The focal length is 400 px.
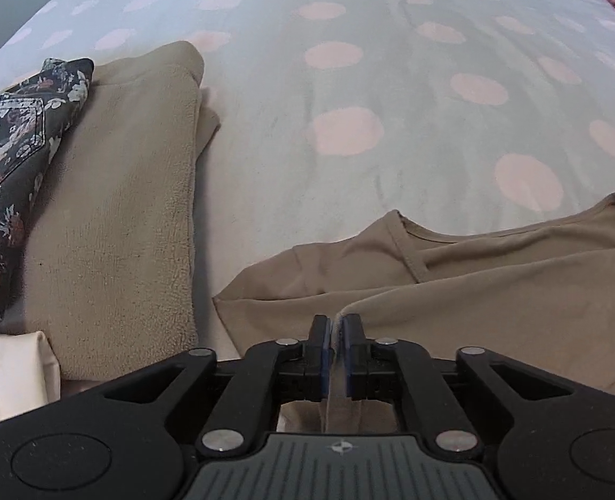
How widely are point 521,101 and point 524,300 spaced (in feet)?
0.942

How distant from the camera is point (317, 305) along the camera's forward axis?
24.5 centimetres

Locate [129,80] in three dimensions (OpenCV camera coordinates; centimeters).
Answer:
(-17.4, -15.8, 32.9)

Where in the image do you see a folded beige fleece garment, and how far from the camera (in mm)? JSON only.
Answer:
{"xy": [120, 204], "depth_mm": 235}

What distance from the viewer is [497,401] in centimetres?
6.9

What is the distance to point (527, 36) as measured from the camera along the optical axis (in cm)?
51.9

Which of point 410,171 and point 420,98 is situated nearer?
point 410,171

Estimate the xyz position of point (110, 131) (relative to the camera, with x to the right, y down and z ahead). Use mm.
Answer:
(-163, -94, 286)

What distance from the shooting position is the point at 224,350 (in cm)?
24.7

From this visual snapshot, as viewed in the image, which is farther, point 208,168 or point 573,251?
point 208,168

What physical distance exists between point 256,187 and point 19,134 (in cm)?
20.9

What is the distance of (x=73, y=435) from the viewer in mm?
57

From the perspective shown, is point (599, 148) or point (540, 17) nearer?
point (599, 148)

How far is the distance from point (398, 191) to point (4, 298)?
0.302 meters

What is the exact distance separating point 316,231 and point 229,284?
0.259 ft

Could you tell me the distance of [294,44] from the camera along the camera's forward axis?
1.546 ft

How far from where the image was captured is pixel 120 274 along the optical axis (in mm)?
215

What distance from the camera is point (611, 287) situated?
249 millimetres
